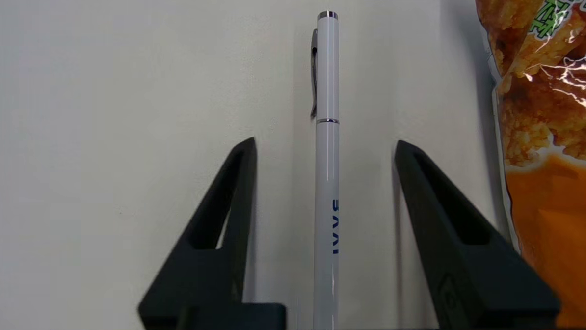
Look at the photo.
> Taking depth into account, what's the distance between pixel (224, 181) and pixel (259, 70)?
around 5.9cm
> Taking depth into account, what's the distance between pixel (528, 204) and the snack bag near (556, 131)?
around 2.8cm
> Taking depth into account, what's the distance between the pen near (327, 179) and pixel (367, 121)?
around 3.8cm
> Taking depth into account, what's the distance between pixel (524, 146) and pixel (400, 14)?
around 8.1cm
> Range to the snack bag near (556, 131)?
around 10.5cm
